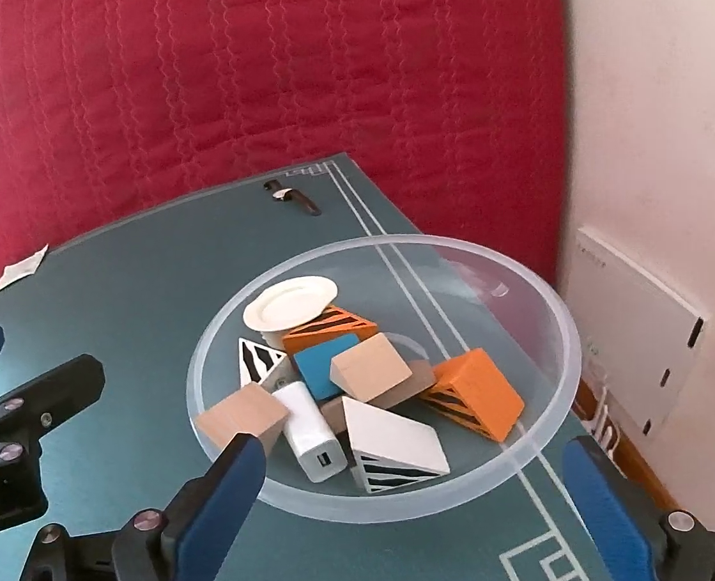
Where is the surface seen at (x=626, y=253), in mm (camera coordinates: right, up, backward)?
(563, 92, -690)

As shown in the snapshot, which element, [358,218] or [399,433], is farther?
[358,218]

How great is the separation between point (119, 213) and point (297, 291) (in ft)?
1.966

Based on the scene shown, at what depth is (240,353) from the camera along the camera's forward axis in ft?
0.744

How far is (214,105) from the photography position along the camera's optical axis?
0.624 m

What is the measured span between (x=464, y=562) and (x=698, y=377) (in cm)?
69.9

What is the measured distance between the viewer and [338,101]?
2.179 feet

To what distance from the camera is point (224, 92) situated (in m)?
0.617

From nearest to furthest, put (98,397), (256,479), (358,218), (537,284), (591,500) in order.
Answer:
(591,500) < (256,479) < (98,397) < (537,284) < (358,218)

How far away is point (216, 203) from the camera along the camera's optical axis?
0.589 metres

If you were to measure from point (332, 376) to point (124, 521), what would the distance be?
6.07 inches

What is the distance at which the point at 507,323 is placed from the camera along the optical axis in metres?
0.253

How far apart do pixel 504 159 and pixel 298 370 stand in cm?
72.8

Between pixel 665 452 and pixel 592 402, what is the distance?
0.276 metres

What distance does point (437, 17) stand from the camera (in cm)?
60.3

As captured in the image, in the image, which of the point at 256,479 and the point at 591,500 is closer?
the point at 591,500

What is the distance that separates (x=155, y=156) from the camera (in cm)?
64.2

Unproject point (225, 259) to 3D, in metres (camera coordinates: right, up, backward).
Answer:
(-0.145, 0.035, -0.413)

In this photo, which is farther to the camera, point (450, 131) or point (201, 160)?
point (450, 131)

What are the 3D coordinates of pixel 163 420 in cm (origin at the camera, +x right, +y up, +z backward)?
(-13.2, -8.3, -23.1)

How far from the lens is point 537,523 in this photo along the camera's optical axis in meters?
0.140

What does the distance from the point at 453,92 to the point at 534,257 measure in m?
0.463

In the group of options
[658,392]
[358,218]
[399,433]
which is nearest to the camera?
[399,433]
